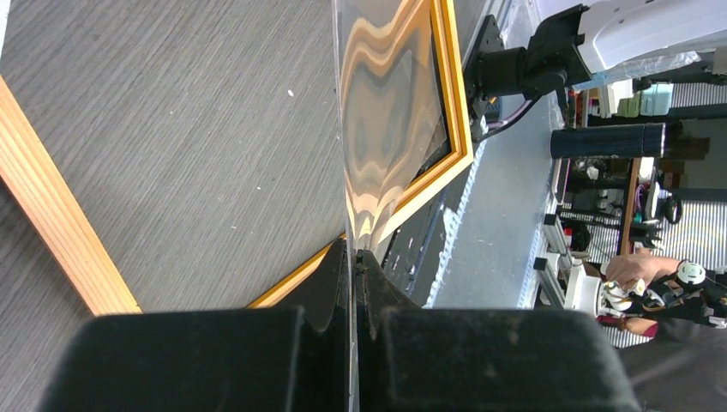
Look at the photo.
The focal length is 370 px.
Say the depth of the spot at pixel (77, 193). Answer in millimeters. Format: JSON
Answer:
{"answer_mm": 194}
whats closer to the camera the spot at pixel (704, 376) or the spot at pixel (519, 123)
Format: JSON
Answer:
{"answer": "spot at pixel (519, 123)"}
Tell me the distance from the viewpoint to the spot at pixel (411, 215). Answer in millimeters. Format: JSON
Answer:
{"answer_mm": 438}
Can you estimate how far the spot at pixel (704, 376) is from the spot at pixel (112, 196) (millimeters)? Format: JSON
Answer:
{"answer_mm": 1224}
